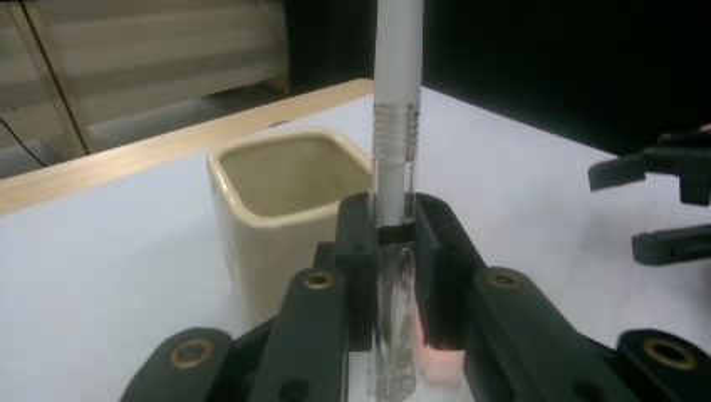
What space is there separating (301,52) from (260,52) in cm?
34.6

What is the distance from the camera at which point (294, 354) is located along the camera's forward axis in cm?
5.3

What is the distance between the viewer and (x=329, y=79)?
4.713 ft

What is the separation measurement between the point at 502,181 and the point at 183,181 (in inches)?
12.99

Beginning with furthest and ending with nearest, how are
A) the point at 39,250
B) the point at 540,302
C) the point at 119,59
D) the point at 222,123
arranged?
the point at 119,59, the point at 222,123, the point at 39,250, the point at 540,302

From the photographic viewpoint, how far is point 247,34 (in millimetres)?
1604

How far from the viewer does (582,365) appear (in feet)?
0.161

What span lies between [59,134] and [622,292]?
1632 millimetres

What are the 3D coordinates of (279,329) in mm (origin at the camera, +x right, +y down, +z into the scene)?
(-12, 20, 58)

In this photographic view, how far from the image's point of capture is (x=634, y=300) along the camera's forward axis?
0.914ft

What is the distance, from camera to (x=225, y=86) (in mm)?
1642

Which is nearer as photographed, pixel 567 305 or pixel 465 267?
pixel 465 267

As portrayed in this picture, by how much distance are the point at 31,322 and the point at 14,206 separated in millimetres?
174

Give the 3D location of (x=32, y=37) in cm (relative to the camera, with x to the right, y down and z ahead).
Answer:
(-95.7, -48.5, 107.1)

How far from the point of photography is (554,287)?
0.926 ft

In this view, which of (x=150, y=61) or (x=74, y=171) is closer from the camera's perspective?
(x=74, y=171)

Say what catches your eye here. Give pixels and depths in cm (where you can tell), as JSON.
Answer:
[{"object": "pen", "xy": [394, 210], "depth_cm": 9.4}, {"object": "cream cup", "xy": [290, 210]}]

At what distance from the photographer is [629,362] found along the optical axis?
0.054 meters
